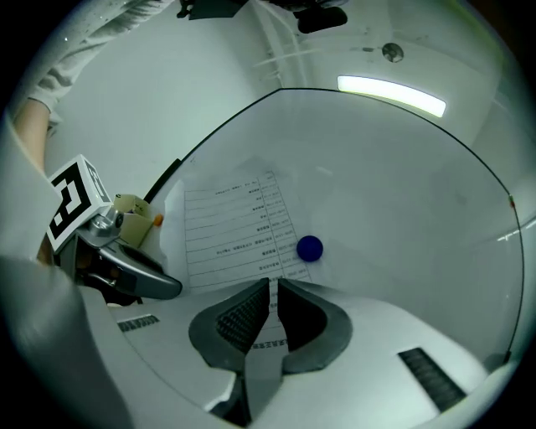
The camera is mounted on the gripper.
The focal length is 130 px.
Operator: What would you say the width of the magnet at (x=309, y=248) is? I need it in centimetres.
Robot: About 2.8 centimetres
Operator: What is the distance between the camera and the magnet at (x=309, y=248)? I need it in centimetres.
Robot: About 13.2 centimetres
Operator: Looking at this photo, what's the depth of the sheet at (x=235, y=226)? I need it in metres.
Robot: About 0.173 metres
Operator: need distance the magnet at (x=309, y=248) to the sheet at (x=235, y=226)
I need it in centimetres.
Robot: About 10.2 centimetres
